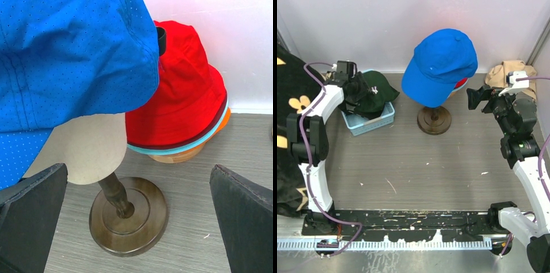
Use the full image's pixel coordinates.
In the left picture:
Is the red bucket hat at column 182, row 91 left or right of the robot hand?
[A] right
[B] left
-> A
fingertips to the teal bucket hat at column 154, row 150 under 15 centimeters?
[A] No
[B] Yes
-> A
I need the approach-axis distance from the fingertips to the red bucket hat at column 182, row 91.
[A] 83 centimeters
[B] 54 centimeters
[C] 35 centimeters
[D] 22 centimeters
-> D
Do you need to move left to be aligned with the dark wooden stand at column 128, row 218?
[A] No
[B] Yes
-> B
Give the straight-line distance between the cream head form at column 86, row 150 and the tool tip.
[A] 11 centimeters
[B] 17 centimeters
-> A
